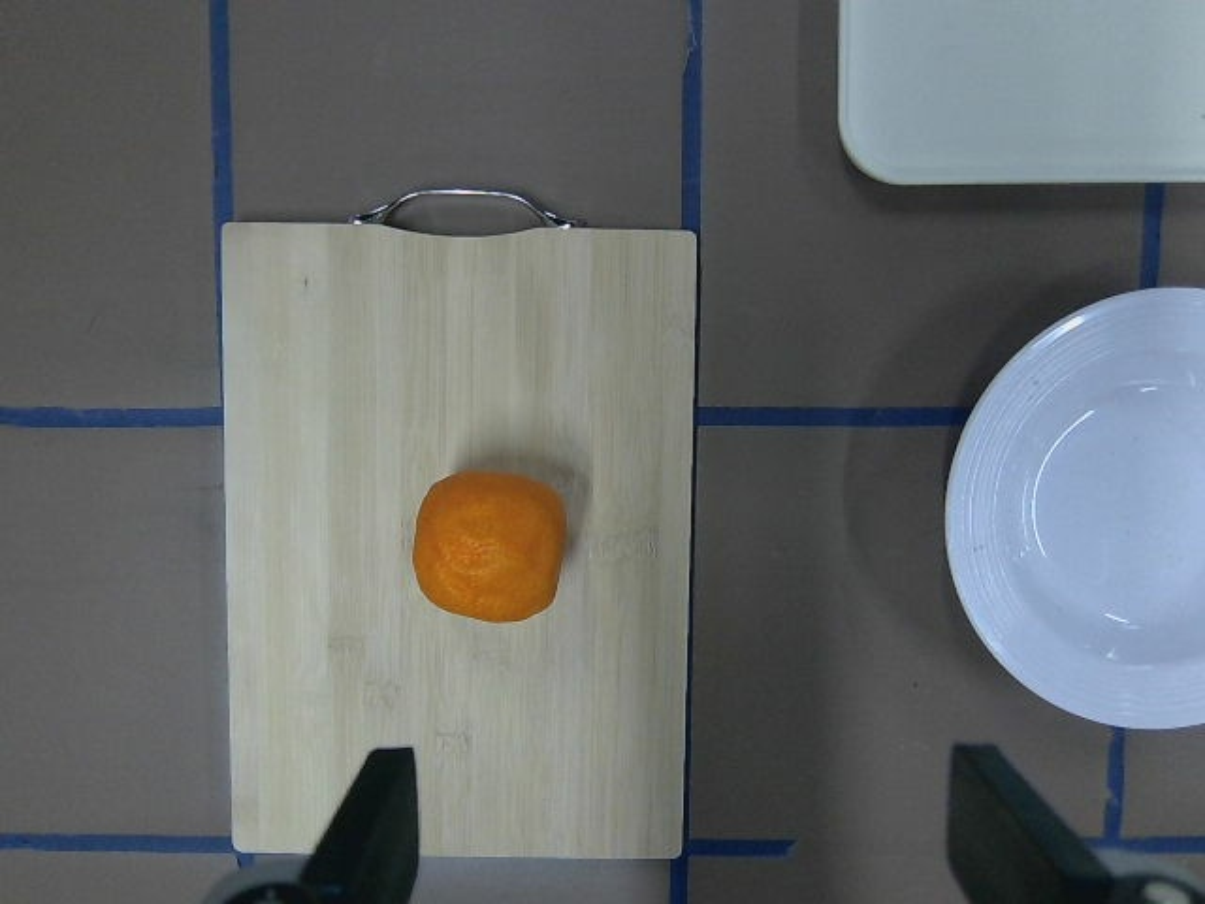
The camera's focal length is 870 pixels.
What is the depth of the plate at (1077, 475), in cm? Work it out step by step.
True size: about 20.1 cm
Opposite edges: (1075, 315), (1075, 712)
Size in the image = 712 - 315 = 397 px
Distance = focal length * true size / size in the image = 870 * 20.1 / 397 = 44.0 cm
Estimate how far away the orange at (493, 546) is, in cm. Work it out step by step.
True size: about 6.8 cm
Opposite edges: (414, 537), (562, 554)
Size in the image = sqrt((562 - 414)^2 + (554 - 537)^2) = 149 px
Distance = focal length * true size / size in the image = 870 * 6.8 / 149 = 39.7 cm
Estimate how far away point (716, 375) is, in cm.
46.0
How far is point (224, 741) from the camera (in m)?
0.48
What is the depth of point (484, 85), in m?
0.45
